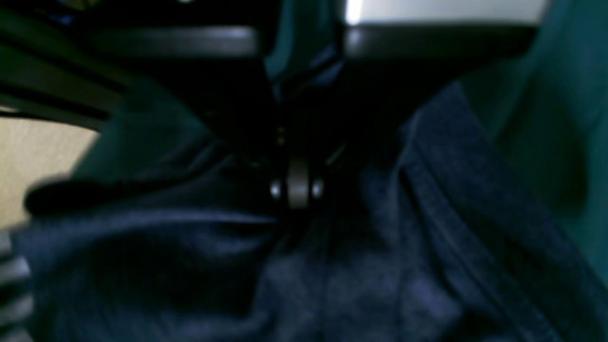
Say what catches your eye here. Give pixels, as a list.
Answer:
- T-shirt (333, 276)

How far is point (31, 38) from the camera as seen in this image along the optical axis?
14.6 cm
